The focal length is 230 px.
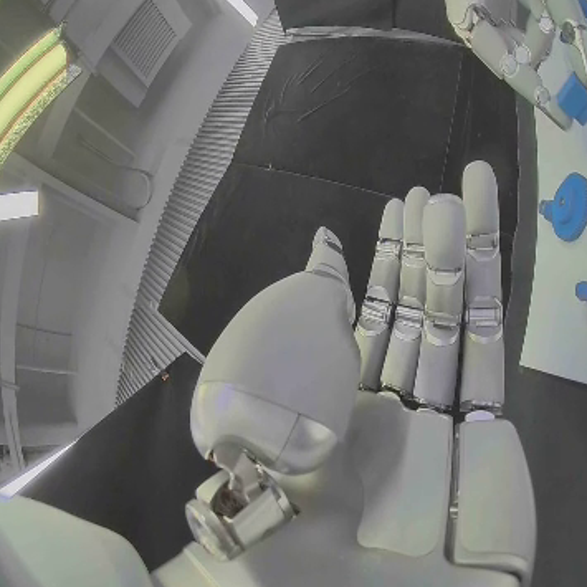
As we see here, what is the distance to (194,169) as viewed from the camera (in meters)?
1.321

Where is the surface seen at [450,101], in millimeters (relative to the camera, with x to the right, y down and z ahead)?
(612, -611, 608)

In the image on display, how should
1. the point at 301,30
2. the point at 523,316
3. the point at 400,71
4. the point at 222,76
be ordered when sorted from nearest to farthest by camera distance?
the point at 523,316 < the point at 400,71 < the point at 301,30 < the point at 222,76

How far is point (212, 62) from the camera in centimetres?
149.3

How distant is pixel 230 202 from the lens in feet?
3.468

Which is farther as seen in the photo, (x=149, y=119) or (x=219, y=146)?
(x=149, y=119)

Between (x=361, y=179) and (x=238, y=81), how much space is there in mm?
1173

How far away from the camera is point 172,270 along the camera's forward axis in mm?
1254

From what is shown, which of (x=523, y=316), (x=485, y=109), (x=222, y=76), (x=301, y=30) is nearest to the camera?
(x=523, y=316)

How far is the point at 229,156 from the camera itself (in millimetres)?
1166

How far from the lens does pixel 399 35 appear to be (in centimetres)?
74.3

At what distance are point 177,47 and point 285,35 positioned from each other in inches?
48.93

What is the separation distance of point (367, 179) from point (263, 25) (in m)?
1.584

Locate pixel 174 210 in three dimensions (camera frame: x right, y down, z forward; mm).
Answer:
(-799, -410, 1352)

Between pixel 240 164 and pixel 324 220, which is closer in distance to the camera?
pixel 324 220

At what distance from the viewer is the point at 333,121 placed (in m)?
0.855

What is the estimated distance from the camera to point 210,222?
1.094 meters

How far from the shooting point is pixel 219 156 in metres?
1.216

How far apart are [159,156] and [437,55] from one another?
1.993 meters

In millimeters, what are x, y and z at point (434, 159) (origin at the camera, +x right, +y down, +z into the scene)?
(495, -380, 632)

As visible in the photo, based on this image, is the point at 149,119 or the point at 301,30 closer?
the point at 301,30

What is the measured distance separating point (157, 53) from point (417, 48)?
6.950ft

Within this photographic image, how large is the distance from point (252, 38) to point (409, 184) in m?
1.658
